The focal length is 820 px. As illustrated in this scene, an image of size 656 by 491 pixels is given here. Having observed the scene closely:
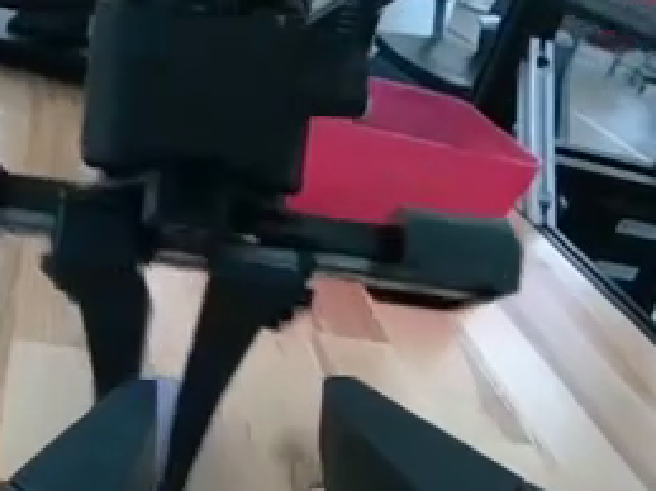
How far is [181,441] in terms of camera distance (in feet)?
0.726

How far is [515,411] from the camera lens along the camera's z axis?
385 mm

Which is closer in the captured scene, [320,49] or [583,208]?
[320,49]

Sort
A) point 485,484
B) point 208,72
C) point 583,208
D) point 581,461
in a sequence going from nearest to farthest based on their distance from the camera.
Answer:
point 485,484, point 208,72, point 581,461, point 583,208

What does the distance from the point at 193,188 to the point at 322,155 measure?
0.854ft

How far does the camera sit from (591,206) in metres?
0.763

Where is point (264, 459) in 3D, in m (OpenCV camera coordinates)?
(-0.023, 0.077, 0.292)

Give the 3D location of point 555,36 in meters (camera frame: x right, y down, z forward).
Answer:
(0.174, -0.164, 0.693)

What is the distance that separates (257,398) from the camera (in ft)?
1.061

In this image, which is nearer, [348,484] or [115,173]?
[348,484]

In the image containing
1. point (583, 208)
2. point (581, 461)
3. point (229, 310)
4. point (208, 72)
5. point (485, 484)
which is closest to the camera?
point (485, 484)

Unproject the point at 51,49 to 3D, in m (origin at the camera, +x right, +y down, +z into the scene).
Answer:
(-0.202, -0.145, 0.581)

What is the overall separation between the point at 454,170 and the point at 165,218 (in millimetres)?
306

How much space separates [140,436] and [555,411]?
34.2 cm

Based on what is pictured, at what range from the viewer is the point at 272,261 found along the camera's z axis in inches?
8.57

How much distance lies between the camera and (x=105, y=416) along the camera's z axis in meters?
0.088

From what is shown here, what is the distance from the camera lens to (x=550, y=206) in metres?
0.645

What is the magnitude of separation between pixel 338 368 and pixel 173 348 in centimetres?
7.5

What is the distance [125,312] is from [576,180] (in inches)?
23.39

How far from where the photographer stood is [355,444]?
0.296 ft

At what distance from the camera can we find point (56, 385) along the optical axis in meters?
0.284

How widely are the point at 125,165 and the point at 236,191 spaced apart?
2.9 cm

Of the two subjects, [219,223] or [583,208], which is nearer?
[219,223]
